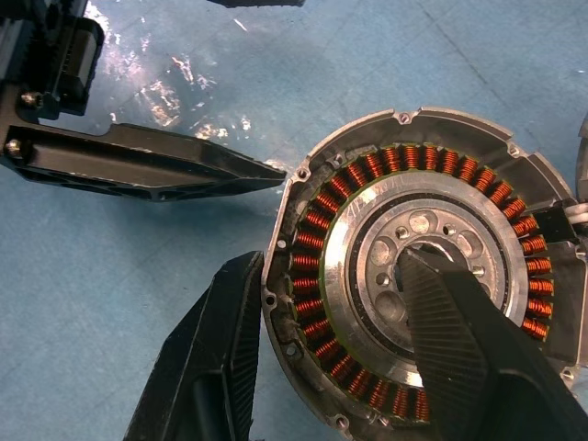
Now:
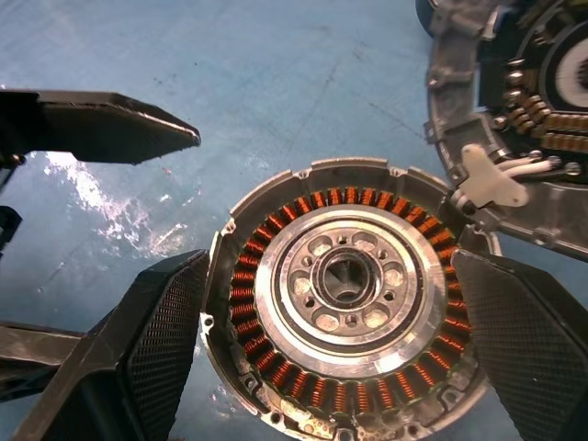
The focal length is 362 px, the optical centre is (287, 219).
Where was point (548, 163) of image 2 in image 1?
out of view
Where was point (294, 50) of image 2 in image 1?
out of view
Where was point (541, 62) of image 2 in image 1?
out of view
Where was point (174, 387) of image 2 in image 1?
on the gripper
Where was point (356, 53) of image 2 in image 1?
out of view
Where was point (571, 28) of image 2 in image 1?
out of view
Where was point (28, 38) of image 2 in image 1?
out of view
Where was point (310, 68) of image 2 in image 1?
out of view
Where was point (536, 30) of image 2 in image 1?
out of view
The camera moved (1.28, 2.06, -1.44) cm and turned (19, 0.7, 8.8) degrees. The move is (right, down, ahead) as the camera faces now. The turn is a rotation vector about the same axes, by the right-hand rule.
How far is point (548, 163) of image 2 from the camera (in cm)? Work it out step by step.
In image 1: out of view, so can't triangulate
Estimated depth ≈ 10.0 cm
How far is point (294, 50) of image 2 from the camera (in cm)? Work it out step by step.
In image 1: out of view, so can't triangulate
Estimated depth ≈ 24.7 cm
